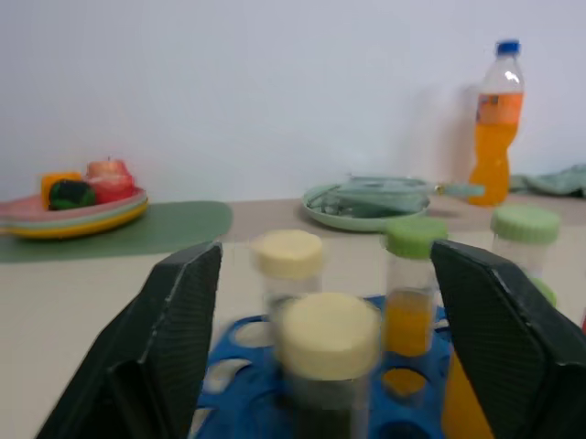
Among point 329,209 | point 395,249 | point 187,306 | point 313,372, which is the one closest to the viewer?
point 187,306

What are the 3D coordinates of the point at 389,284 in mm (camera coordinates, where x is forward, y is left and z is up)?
(205, -56, -36)

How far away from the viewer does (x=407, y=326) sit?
0.664ft

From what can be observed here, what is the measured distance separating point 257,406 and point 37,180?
611 mm

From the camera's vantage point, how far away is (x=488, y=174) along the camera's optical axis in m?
0.568

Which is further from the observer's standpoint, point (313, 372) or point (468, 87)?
point (468, 87)

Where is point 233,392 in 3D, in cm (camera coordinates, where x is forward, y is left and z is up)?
(18.5, 3.0, -8.9)

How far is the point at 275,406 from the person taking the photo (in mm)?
177

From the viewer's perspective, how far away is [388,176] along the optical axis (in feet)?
1.950

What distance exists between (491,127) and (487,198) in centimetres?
11.2

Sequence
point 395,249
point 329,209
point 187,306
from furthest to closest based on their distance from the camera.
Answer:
point 329,209 > point 395,249 > point 187,306

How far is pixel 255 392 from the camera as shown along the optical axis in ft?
0.601

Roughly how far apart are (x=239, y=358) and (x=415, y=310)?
0.339 ft

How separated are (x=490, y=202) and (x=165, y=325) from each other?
61.6 centimetres

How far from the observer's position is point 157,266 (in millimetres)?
77

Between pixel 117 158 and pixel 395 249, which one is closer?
pixel 395 249

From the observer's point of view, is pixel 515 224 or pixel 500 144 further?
pixel 500 144

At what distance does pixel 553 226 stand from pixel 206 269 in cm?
19.8

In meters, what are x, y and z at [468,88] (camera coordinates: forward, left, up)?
(0.597, -0.296, 0.223)

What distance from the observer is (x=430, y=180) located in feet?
2.120

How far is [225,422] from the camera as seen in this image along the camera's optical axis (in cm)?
16.8

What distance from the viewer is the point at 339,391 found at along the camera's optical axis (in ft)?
0.366

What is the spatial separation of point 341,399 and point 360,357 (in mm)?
17
